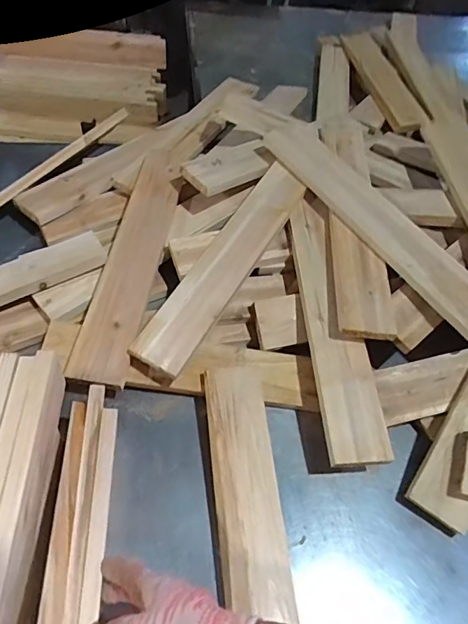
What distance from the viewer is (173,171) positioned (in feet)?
2.864

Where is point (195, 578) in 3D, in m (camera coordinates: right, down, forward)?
(-0.045, 0.316, 0.539)

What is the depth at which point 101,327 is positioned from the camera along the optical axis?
0.667 meters

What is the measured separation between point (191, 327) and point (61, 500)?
28.3 centimetres

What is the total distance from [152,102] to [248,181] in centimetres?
75.6

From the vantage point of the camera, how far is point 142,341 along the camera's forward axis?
64.8 cm

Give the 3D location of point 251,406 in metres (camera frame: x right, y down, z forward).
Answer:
(0.024, 0.132, 0.638)

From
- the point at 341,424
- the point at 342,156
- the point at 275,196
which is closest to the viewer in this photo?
the point at 341,424

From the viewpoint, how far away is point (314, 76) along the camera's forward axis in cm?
135.4

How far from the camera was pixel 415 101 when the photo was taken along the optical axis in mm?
1174

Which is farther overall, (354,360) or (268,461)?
(354,360)

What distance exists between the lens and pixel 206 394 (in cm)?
64.6

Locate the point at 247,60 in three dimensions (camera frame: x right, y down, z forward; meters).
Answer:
(0.041, -0.754, 1.364)

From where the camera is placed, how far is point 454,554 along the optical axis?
588mm

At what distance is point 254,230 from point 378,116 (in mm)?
624

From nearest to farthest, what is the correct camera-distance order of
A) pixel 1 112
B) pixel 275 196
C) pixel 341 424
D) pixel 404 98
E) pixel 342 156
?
pixel 341 424 < pixel 275 196 < pixel 342 156 < pixel 404 98 < pixel 1 112

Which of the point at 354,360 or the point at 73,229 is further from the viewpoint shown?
the point at 73,229

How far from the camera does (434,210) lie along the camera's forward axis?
87.7 centimetres

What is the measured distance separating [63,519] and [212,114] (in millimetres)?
890

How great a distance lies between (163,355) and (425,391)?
1.266 ft

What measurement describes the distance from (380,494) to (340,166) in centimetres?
57.2

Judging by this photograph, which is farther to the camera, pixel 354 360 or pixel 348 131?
pixel 348 131

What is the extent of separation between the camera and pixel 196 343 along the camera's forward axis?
0.653m
